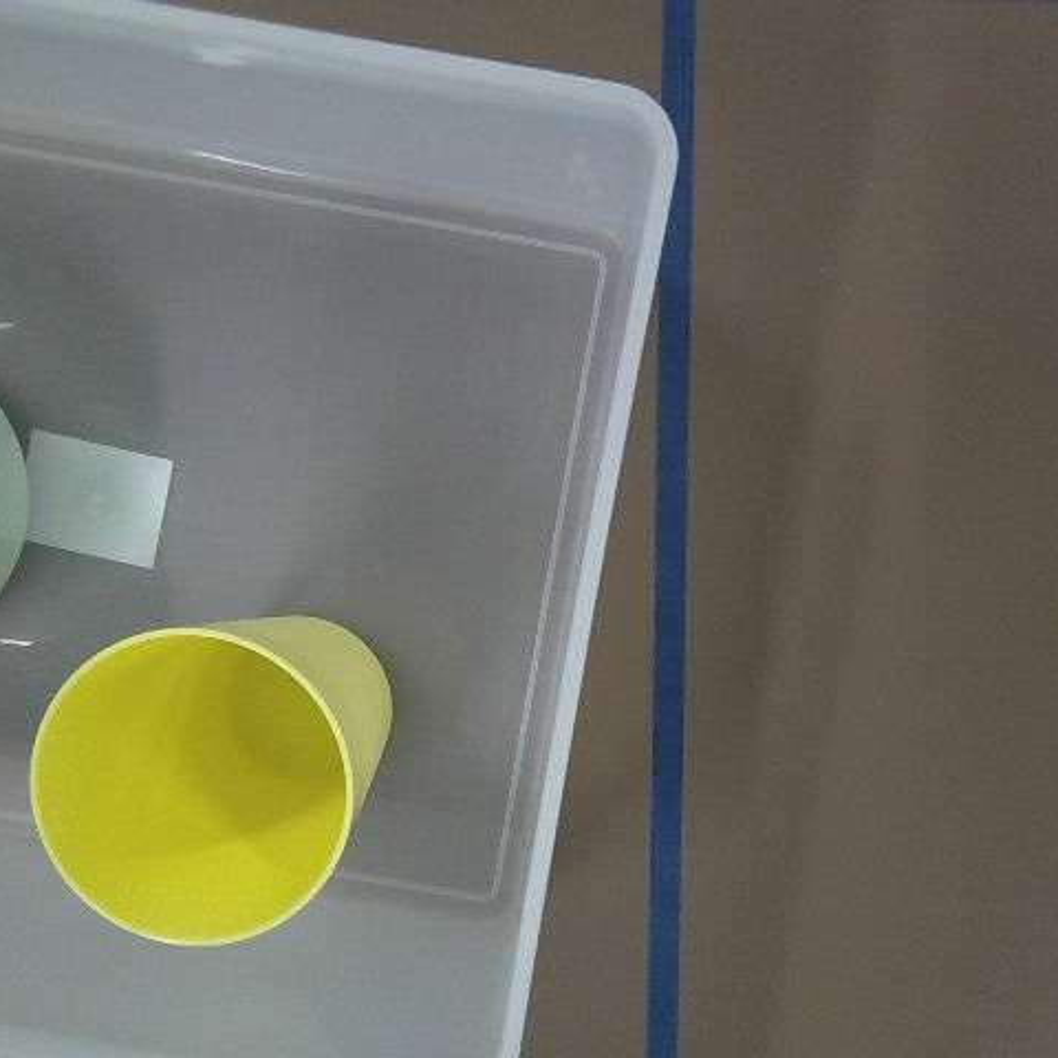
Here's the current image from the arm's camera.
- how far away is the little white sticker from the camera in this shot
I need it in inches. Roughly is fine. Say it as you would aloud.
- Thirteen inches
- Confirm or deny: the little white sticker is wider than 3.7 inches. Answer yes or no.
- No
